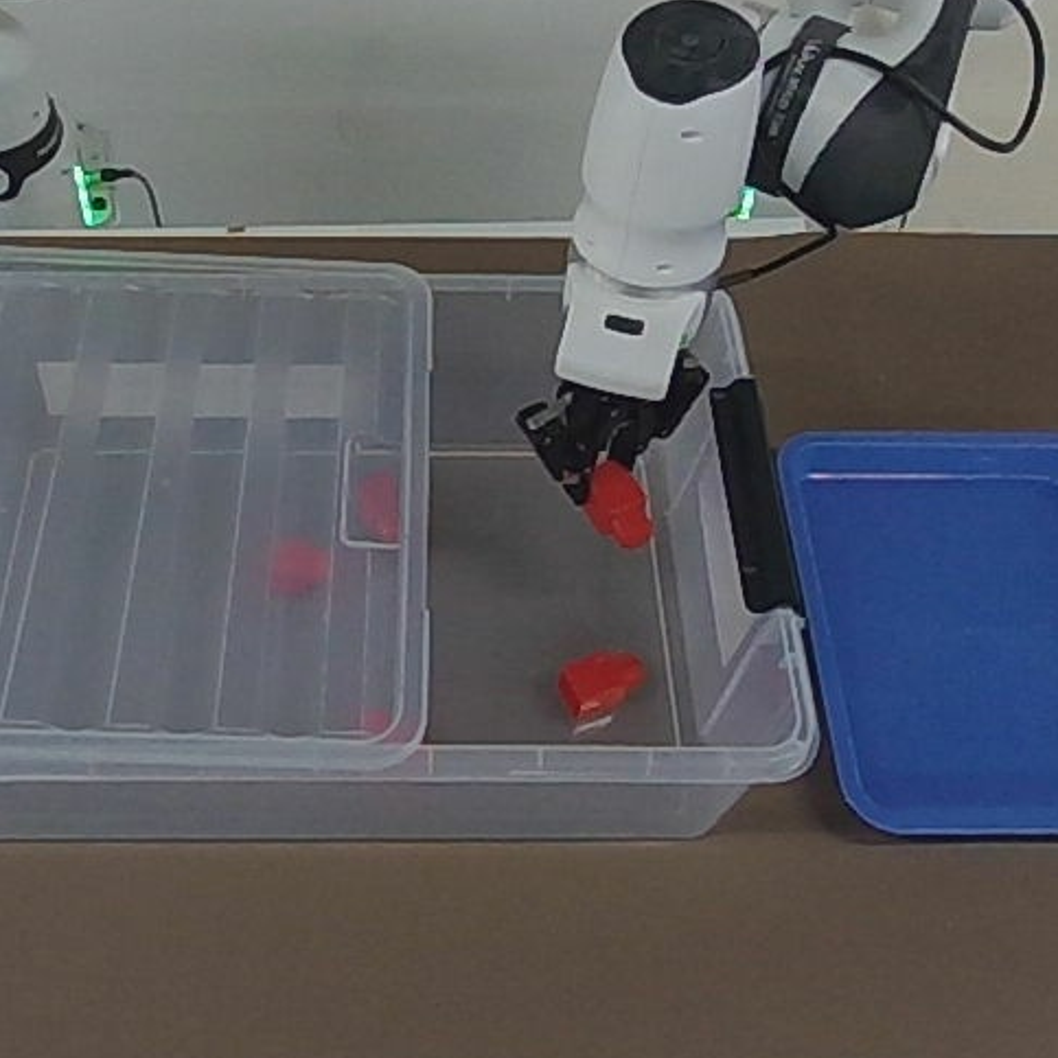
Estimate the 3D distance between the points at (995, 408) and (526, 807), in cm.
54.7
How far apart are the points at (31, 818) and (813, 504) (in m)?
0.631
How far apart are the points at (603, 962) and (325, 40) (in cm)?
132.8
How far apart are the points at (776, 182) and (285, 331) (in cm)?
35.4
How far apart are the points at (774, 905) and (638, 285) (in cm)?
43.0
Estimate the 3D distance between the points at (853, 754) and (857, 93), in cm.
45.0
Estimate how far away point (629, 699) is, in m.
0.957
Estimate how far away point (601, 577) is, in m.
1.038
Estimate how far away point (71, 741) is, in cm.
74.9
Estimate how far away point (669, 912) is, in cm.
88.6
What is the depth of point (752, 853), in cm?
91.2
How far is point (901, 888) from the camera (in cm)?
89.9
